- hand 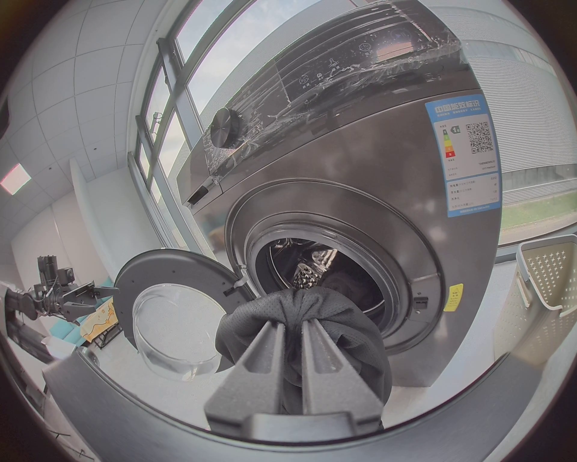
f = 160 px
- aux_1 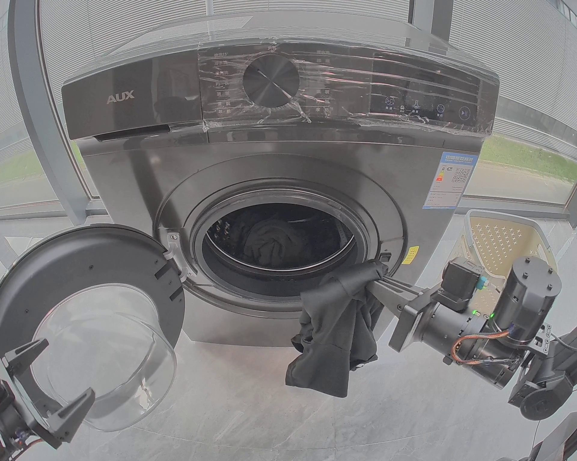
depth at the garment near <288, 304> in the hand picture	2.9 inches.
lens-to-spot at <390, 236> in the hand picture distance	6.5 inches.
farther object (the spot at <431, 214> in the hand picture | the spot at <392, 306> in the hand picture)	The spot at <392, 306> in the hand picture.
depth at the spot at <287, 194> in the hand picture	8.3 inches.
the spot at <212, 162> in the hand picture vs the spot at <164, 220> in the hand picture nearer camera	The spot at <212, 162> in the hand picture.
